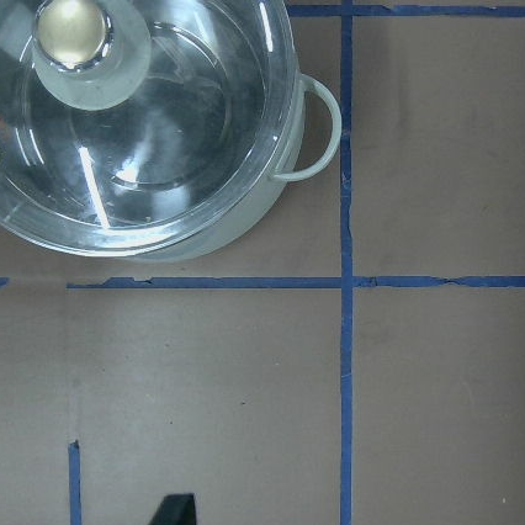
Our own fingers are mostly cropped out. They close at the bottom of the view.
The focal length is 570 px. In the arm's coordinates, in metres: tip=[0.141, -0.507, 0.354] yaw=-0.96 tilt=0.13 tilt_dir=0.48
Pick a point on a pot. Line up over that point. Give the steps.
Pot: at (112, 128)
Going straight down, the gripper lands at: (333, 365)
Gap right in the image: about -0.157 m
Gap up in the image: about 0.184 m
Image right, in the arm's axes = (cos(yaw), sin(yaw)) = (cos(-0.96), sin(-0.96)) = (0.574, -0.819)
Image up, in the arm's axes = (-sin(yaw), cos(yaw)) = (0.819, 0.574)
Move = gap right * image right + gap up * image up = -0.157 * (0.574, -0.819) + 0.184 * (0.819, 0.574) = (0.061, 0.234) m
New position = tip + move = (0.141, -0.507) + (0.061, 0.234) = (0.202, -0.273) m
Length of the move = sqrt(0.061^2 + 0.234^2) = 0.242 m
Lined up to begin with (within 0.02 m)? 0.242 >= 0.02, so no
